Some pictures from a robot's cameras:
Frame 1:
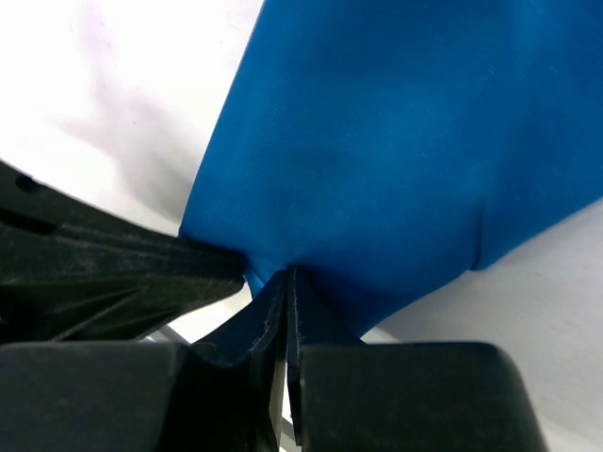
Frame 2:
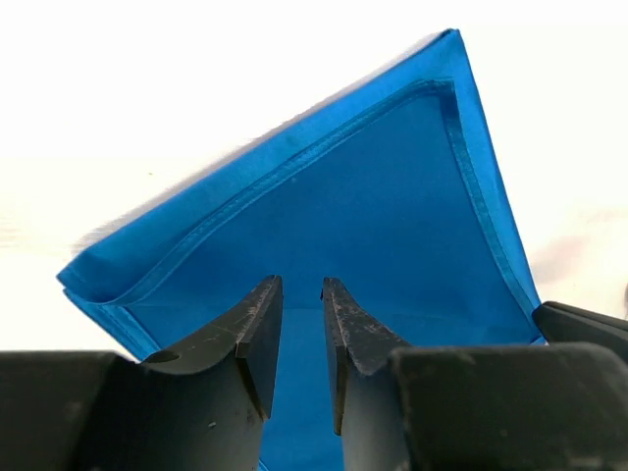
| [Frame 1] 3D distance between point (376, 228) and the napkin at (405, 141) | 2.9 cm |
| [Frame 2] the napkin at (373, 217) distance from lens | 23.5 cm |
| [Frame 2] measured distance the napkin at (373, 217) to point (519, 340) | 17.6 cm |
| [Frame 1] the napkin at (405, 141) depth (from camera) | 10.0 cm |
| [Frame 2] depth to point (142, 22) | 16.6 cm |
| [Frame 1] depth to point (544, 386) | 10.6 cm |
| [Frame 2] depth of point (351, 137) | 21.5 cm |
